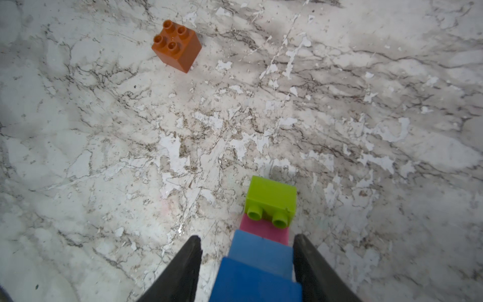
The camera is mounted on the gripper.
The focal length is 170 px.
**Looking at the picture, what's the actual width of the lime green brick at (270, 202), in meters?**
That'd be about 0.031 meters.

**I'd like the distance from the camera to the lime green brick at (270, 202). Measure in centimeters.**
Estimated at 10.6 centimeters.

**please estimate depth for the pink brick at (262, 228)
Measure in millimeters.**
About 108 millimeters.

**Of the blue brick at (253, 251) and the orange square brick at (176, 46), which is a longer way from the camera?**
That's the orange square brick.

